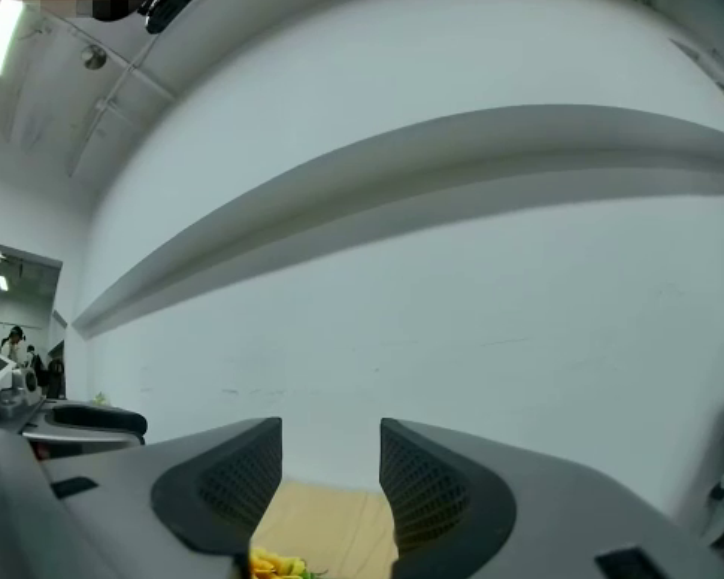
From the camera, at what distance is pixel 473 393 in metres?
0.423

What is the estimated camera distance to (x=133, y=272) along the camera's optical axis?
681 mm

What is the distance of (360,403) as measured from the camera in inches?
18.80

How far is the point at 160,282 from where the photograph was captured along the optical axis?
80.6cm

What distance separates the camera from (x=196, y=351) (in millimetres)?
653

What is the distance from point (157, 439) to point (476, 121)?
1.585 metres

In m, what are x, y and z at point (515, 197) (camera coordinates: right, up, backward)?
(0.376, 0.224, -0.489)

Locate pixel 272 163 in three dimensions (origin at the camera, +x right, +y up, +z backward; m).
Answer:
(-0.214, 0.320, -0.498)

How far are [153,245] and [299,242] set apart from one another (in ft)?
1.901

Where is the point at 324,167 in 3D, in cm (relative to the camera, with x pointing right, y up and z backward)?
(-8.1, 28.5, -48.9)

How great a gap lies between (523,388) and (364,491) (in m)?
0.419

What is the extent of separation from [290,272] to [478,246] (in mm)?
480

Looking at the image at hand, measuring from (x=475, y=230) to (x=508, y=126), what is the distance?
0.848 ft

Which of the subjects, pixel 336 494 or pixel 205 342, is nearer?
pixel 336 494

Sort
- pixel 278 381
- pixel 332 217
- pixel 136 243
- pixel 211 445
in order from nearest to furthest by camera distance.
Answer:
pixel 211 445 < pixel 278 381 < pixel 332 217 < pixel 136 243

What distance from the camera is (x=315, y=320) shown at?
0.552 metres

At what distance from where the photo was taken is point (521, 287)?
44.5cm

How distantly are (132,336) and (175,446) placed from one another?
141.4 cm

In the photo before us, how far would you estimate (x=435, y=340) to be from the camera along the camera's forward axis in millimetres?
469

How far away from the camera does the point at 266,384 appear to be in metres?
0.550

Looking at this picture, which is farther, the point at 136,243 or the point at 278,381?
the point at 136,243

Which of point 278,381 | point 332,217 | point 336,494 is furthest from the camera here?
point 332,217
